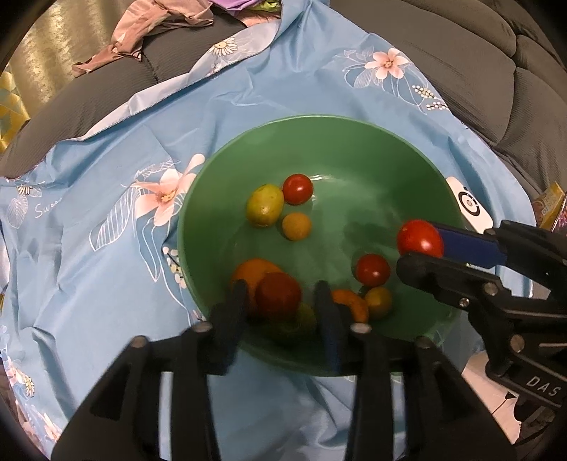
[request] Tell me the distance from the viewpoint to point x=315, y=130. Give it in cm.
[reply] 19.1cm
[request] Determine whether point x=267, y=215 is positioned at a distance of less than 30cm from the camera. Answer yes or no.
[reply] yes
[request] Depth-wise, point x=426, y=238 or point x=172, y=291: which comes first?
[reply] point x=426, y=238
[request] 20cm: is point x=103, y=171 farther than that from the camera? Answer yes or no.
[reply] yes
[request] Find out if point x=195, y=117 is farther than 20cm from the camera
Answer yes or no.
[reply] yes
